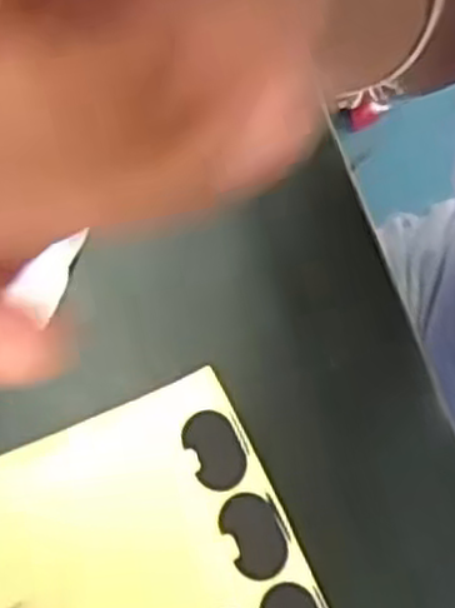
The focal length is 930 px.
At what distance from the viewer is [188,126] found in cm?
11.7

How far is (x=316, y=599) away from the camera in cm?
33.6

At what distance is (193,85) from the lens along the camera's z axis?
0.374ft

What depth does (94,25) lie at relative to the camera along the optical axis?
0.351 ft

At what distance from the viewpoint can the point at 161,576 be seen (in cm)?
33.4

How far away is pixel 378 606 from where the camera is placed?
0.347 m

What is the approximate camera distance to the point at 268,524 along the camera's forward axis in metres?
0.340

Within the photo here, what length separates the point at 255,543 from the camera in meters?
0.339

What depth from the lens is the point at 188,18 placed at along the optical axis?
10.9 cm
